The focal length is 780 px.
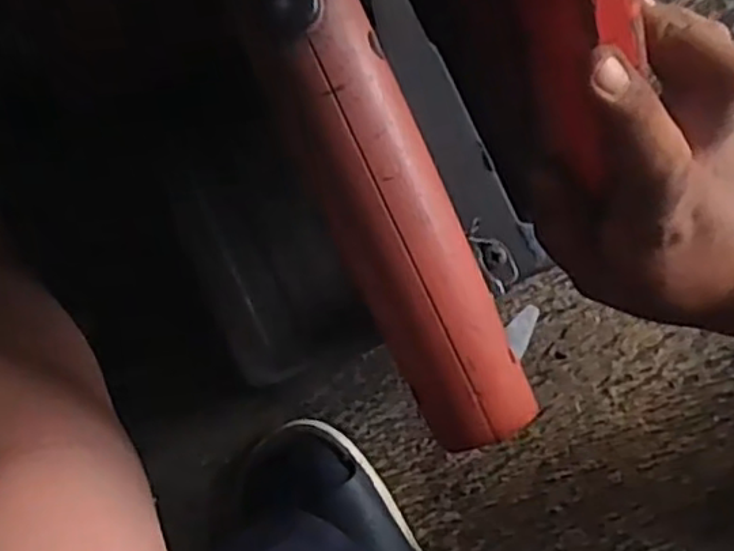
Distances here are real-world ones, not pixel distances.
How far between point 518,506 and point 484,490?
27 mm

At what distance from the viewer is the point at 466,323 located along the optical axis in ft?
0.724

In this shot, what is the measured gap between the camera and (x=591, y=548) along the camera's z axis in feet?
1.951

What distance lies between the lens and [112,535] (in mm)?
234

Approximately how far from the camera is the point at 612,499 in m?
0.595

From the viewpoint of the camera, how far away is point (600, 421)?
1.949ft

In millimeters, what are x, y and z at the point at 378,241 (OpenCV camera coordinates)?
(2, -9, 208)

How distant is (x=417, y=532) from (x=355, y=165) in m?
0.453

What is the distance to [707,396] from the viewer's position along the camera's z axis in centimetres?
59.1

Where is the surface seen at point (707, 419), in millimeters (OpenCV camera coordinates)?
(244, 104, 591)

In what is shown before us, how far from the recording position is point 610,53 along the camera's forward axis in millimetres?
231

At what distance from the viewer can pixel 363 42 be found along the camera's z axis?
20.2 centimetres

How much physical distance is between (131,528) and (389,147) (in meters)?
0.144

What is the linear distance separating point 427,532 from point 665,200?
400mm

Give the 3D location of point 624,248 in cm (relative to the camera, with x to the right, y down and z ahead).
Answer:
(9.4, -1.0, 29.7)

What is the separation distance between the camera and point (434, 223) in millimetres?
215
